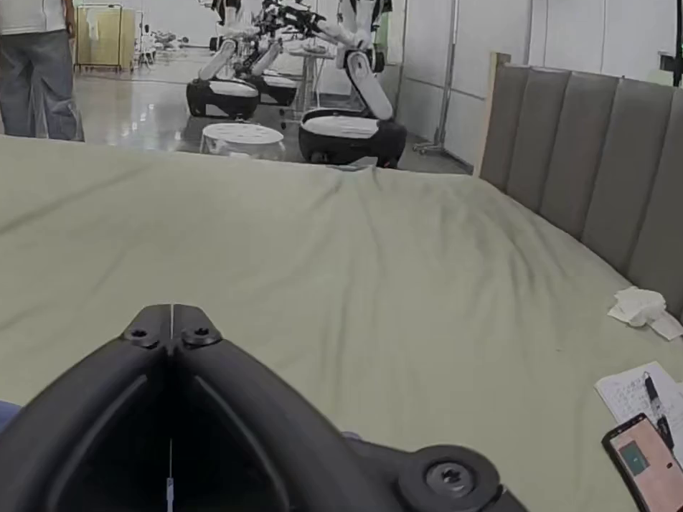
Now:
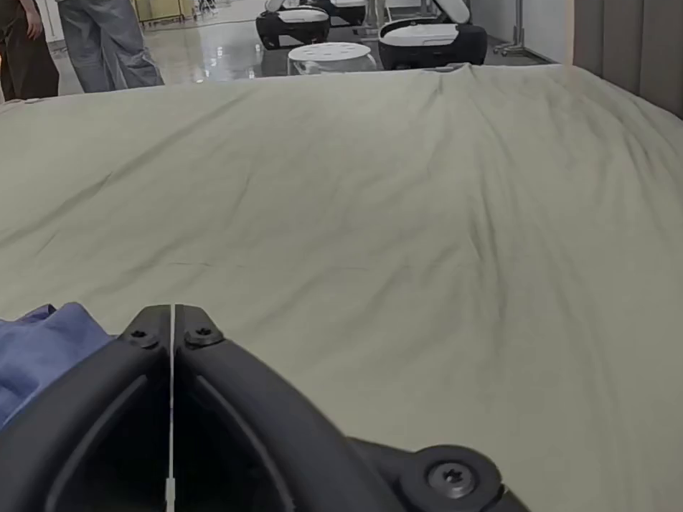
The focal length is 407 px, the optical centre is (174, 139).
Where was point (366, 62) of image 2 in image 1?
[275, 148]
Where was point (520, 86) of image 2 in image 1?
[418, 194]
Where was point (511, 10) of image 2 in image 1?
[437, 111]
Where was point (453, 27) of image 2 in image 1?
[374, 123]
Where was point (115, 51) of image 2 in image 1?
[43, 93]
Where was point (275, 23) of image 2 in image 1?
[204, 92]
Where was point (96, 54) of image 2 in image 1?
[23, 93]
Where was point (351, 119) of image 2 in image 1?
[239, 208]
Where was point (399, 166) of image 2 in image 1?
[270, 264]
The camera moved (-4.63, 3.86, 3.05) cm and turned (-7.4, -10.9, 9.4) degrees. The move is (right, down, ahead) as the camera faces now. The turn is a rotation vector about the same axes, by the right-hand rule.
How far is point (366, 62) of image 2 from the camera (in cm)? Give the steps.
Same point in image 1: (275, 148)
Lens distortion: too large to triangulate
Estimated depth: about 127.8 cm
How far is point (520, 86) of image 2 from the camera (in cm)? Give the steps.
Same point in image 1: (418, 194)
Lens distortion: too large to triangulate
Estimated depth: about 71.2 cm
